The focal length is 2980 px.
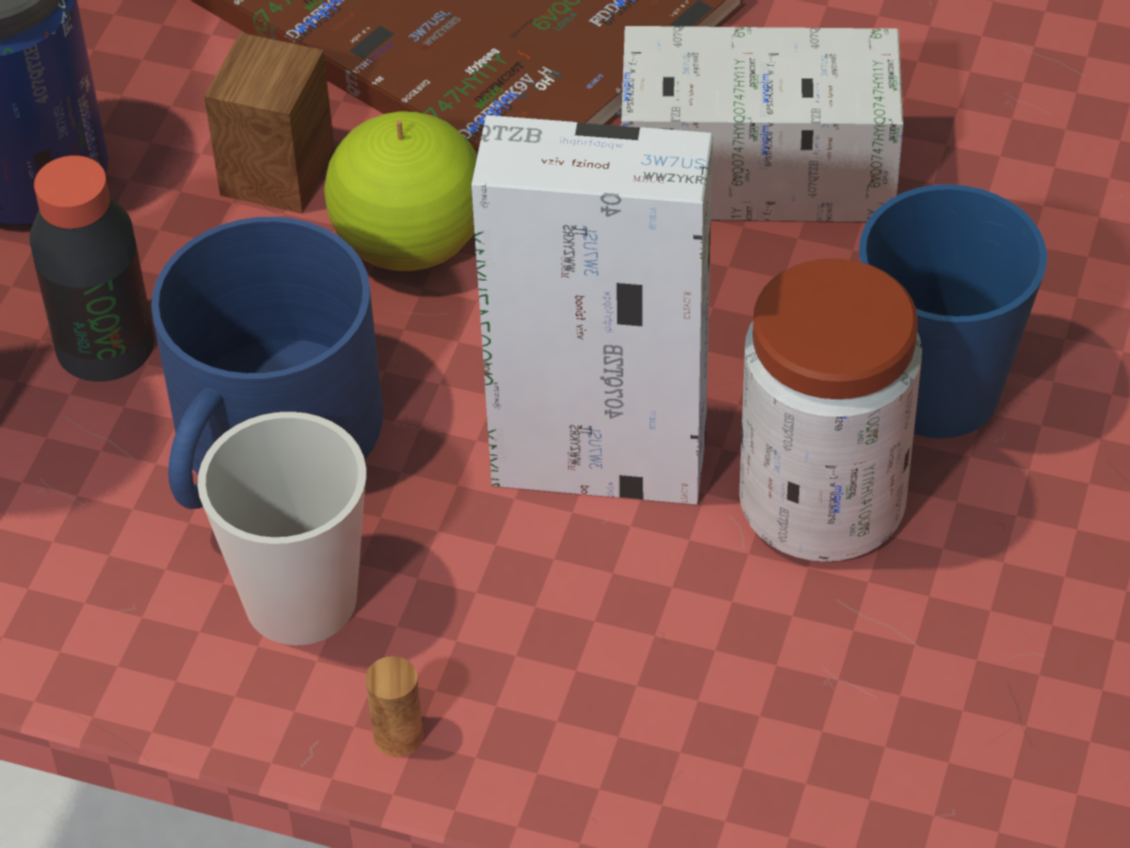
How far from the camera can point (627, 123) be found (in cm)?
133.1

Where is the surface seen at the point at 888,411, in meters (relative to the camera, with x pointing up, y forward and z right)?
(0.005, 1.178, 0.128)

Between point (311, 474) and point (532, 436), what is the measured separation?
9.6cm

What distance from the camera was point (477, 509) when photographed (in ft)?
4.175

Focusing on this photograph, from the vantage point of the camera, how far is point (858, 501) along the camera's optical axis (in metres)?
1.215

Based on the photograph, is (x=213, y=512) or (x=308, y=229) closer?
(x=213, y=512)

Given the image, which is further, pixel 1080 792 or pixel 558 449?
pixel 558 449

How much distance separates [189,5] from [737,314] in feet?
1.106

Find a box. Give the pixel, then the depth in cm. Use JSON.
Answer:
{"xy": [777, 113], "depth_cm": 132.9}

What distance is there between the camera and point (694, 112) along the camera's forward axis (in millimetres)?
1331

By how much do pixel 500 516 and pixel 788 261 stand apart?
19.4 centimetres

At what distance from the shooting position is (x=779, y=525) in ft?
4.052

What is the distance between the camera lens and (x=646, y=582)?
1246 mm

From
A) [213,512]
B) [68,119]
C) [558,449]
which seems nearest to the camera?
[213,512]

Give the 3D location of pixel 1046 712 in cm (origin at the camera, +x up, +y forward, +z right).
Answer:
(-11.6, 120.0, 19.4)

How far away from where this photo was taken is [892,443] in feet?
3.929

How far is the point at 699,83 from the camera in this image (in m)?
1.342

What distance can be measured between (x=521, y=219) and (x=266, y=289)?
0.195 metres
